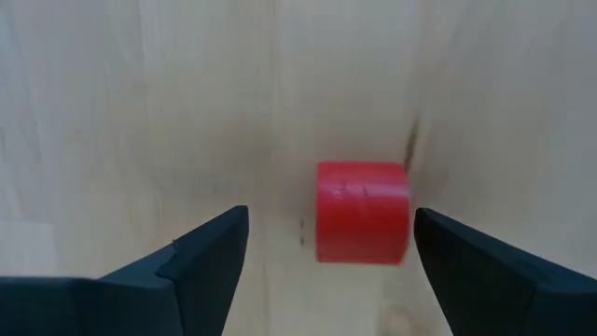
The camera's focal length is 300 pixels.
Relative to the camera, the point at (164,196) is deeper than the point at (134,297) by 3.4 inches.
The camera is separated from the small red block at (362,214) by 4.0 inches.
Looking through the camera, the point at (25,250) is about 5.5 inches away.
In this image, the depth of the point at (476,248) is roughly 2.9 inches.
